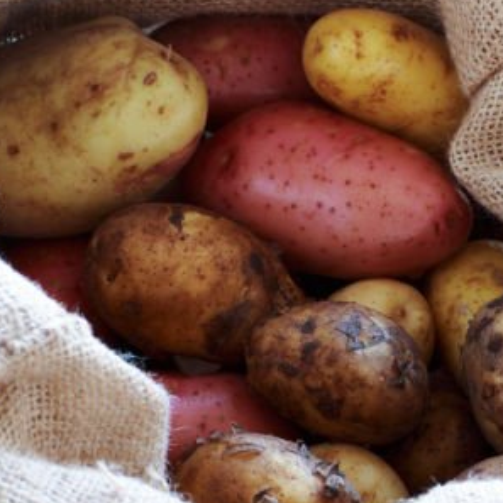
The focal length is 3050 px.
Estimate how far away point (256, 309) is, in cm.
96.9
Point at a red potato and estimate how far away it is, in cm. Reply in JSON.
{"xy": [332, 192], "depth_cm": 98.5}
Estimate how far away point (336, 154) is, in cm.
98.9
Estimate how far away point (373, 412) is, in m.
0.936
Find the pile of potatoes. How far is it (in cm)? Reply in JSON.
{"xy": [281, 259], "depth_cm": 99.9}
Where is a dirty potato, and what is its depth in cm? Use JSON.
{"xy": [80, 126], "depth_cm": 96.7}
